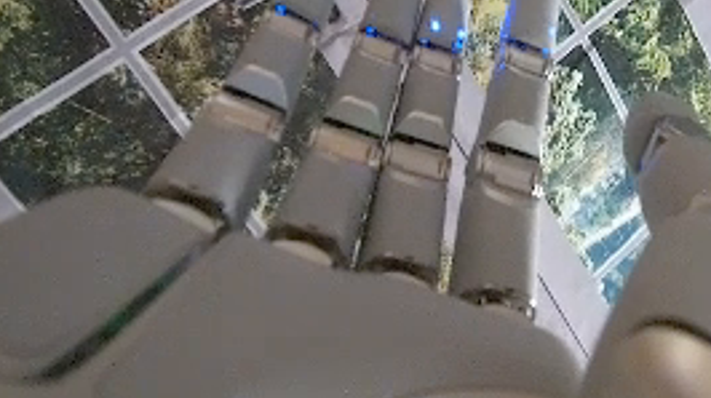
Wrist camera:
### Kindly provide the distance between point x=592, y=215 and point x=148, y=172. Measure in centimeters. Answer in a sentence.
The 3D distance between point x=592, y=215 and point x=148, y=172 comes to 39.0 cm.

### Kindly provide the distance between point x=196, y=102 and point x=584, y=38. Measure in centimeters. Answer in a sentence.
The 3D distance between point x=196, y=102 and point x=584, y=38 comes to 34.6 cm.

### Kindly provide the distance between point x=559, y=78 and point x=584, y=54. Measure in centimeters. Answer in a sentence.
The 3D distance between point x=559, y=78 and point x=584, y=54 comes to 3.4 cm.

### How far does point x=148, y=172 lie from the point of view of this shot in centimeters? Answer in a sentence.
Point x=148, y=172 has a depth from the camera of 49.7 cm.

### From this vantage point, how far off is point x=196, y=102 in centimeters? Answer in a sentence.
Point x=196, y=102 is at a depth of 49.2 cm.

